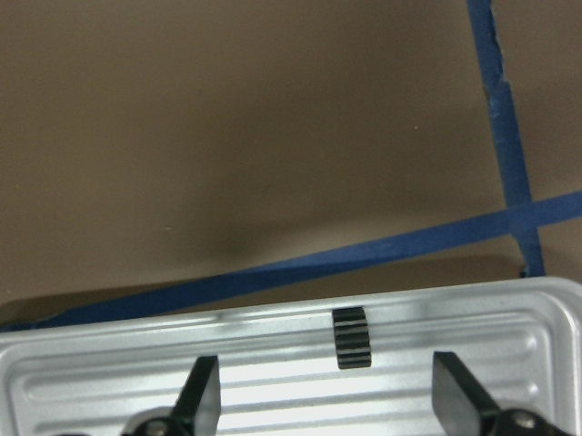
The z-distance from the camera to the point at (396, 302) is 16.3 centimeters.
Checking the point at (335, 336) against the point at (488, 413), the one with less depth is the point at (488, 413).
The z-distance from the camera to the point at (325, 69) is 16.1 centimeters.
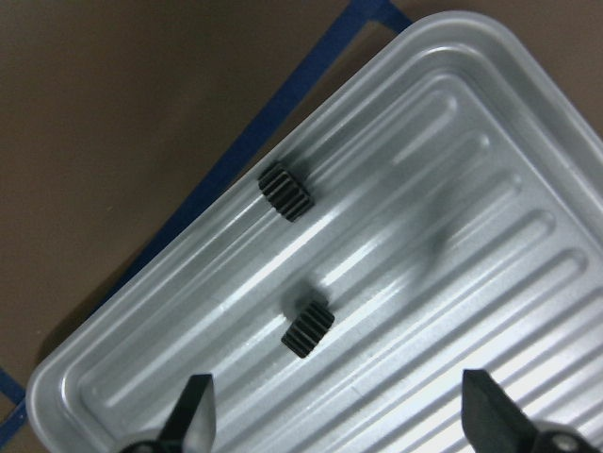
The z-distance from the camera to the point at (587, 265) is 17.2 centimeters.
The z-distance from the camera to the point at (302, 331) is 17.6 centimeters.
